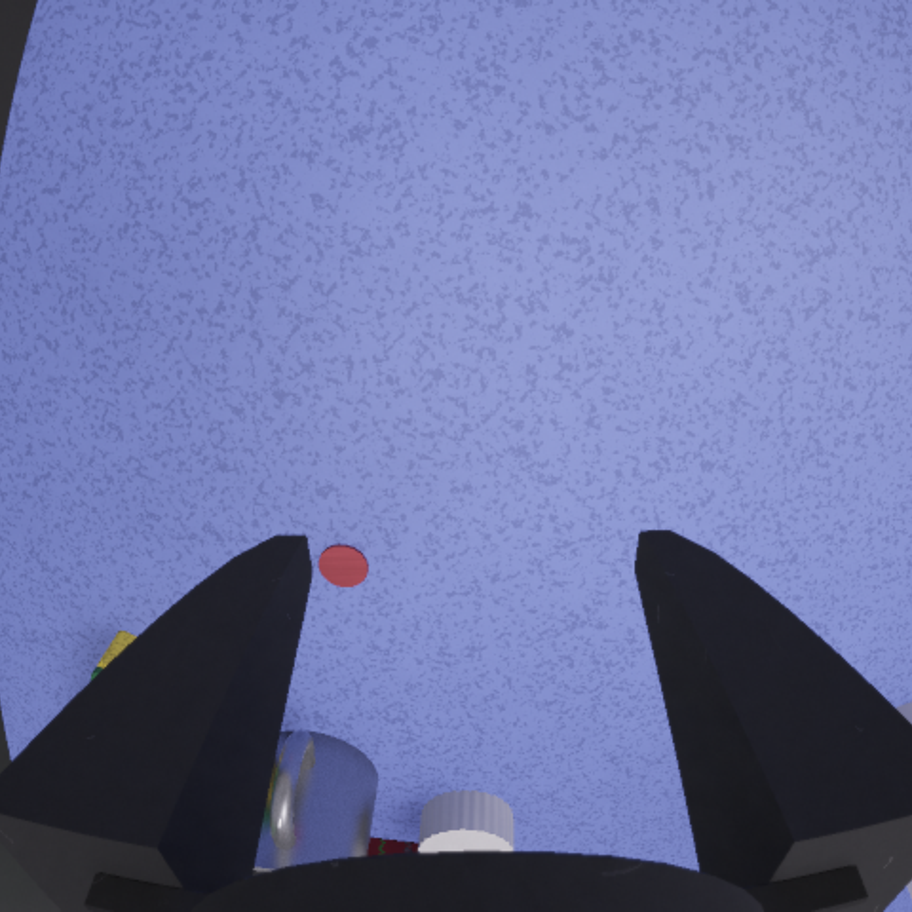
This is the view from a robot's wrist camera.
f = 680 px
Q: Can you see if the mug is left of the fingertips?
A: Yes.
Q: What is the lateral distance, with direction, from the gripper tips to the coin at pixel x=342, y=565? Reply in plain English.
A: Best guess: 51 mm left.
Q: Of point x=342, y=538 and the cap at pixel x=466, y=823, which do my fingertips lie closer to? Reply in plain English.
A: Point x=342, y=538, it's closer.
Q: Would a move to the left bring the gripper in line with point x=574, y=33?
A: No.
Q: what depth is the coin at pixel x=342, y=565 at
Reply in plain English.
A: It's roughly 273 mm from the lens.
